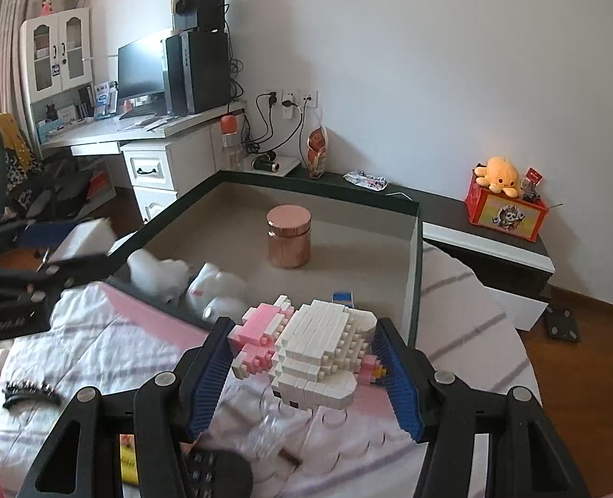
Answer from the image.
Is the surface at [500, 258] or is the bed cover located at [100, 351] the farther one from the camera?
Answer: surface at [500, 258]
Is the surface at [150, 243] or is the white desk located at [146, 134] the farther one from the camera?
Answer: white desk located at [146, 134]
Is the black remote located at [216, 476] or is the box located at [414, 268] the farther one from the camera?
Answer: box
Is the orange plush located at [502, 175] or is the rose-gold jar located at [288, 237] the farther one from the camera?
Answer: orange plush
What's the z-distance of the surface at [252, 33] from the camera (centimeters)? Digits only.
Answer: 101.1
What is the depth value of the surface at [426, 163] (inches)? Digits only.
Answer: 43.7
